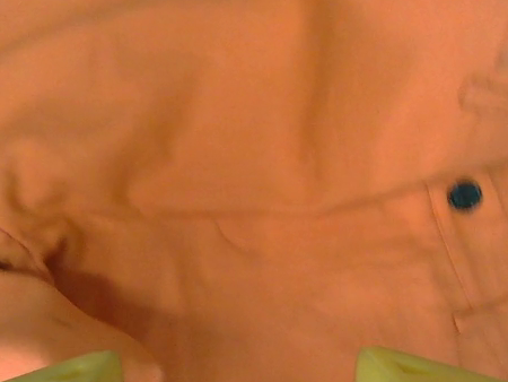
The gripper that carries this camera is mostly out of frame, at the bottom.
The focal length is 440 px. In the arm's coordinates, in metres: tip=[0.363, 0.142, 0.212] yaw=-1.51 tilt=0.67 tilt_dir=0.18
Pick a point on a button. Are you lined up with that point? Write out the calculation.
Button: pixel (464, 196)
Going straight down, the gripper lands at: (265, 326)
Offset right in the picture ≈ 0.132 m
Offset up in the picture ≈ 0.080 m
Picture right, in the arm's axes = (cos(yaw), sin(yaw)) = (cos(-1.51), sin(-1.51)) = (0.061, -0.998)
Picture up, in the arm's axes = (-sin(yaw), cos(yaw)) = (0.998, 0.061)
Move = offset right × picture right + offset up × picture up = 0.132 × (0.061, -0.998) + 0.080 × (0.998, 0.061) = (0.088, -0.127) m
Goal = tip + move = (0.363, 0.142) + (0.088, -0.127) = (0.451, 0.015) m
Distance to move = √(0.088² + (-0.127)²) = 0.155 m
Lined up (within 0.02 m)? 0.155 ≥ 0.02, so no
